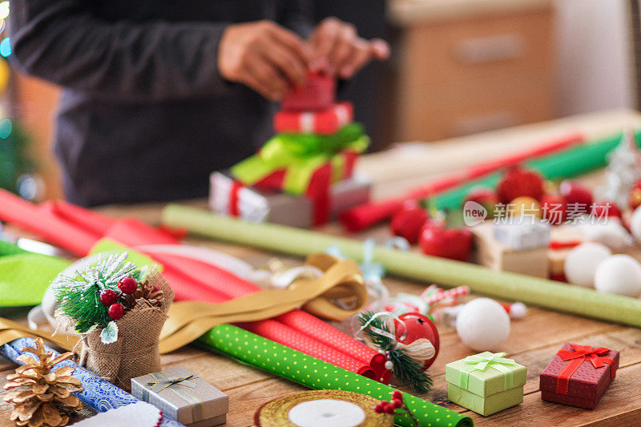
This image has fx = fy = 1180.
distance from camera to the gold ribbon @ (270, 302)? Round it. 4 ft
Between the green ribbon bow @ (301, 157) and the holly berry sprig @ (98, 294), what's closest to the camera? The holly berry sprig
Tell me how far into the scene the red paper tube @ (446, 183) sits, measured from the camera. Round it. 6 ft
What distance separates the wrapped gift box @ (281, 201) from the camera? Round it. 5 ft
If you measured from the camera, would the spot at (90, 28) or the spot at (485, 346) be closer? The spot at (485, 346)
